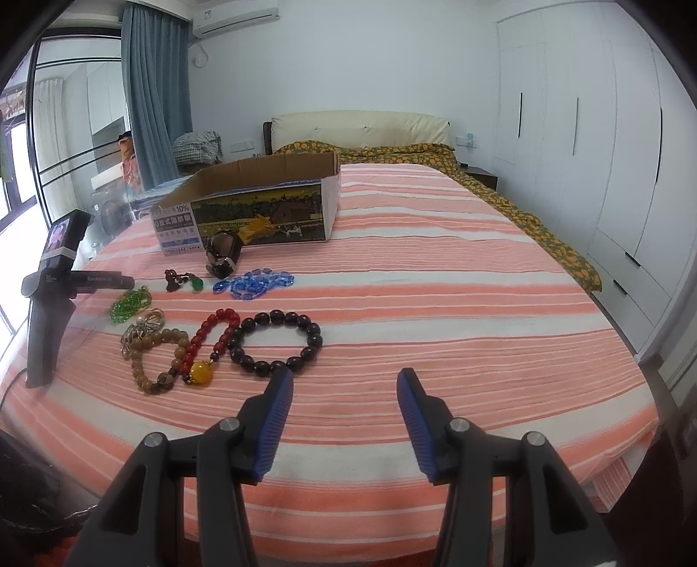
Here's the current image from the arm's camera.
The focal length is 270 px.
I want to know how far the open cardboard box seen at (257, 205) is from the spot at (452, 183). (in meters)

Around 0.519 meters.

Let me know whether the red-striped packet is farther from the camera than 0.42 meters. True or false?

I can't answer that: there isn't a red-striped packet in the photo.

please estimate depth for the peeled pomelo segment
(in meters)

I can't find the peeled pomelo segment in this picture.

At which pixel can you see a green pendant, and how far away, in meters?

(183, 279), 0.293 meters

